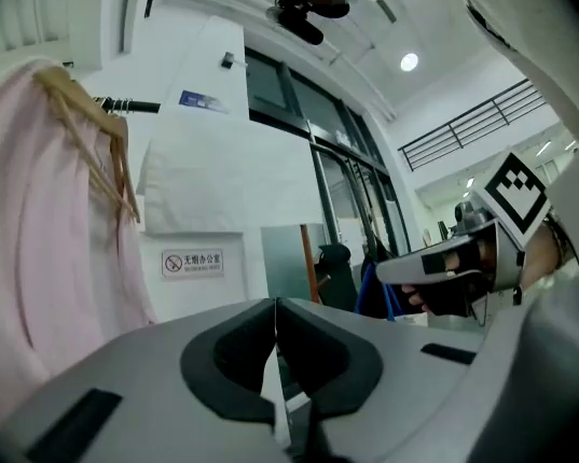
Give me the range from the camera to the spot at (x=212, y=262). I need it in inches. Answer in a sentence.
The camera sees the spot at (x=212, y=262) at a depth of 24.8in.
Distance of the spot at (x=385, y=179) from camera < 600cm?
Yes
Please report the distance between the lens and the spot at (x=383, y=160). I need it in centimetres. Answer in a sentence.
Looking through the camera, the spot at (x=383, y=160) is about 319.5cm away.
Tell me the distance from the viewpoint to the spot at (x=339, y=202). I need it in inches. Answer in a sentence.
In this image, the depth of the spot at (x=339, y=202) is roughly 71.3in.
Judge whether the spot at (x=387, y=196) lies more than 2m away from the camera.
Yes
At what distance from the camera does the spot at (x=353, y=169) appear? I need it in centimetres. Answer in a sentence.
The distance between the lens and the spot at (x=353, y=169) is 218.5cm.
